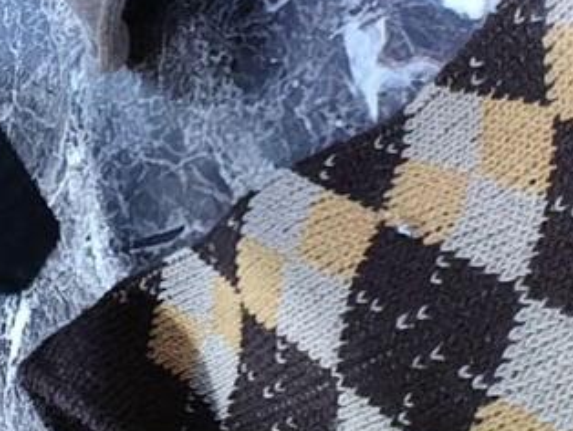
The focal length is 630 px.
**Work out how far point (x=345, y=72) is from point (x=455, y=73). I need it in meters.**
0.026

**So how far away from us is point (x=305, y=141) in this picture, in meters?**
0.109

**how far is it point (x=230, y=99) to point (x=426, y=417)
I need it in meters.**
0.075

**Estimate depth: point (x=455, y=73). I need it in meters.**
0.084

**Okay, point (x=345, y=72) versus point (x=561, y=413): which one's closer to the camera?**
point (x=561, y=413)

